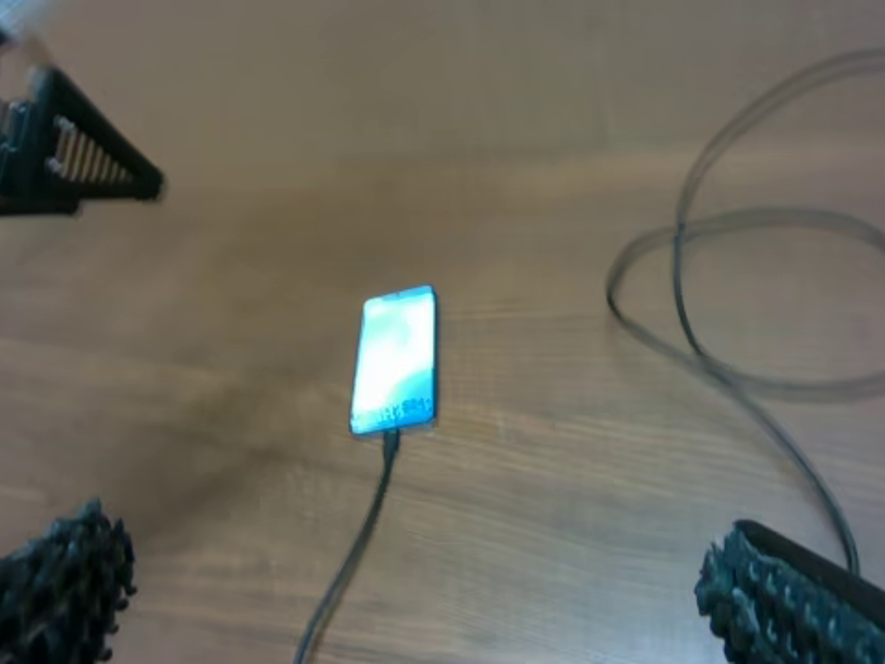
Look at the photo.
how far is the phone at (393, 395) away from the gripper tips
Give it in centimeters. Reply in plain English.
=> My estimate: 41.5 cm.
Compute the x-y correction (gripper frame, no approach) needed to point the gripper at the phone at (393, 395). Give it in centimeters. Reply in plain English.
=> It's 3.5 cm to the left and 19.0 cm down.
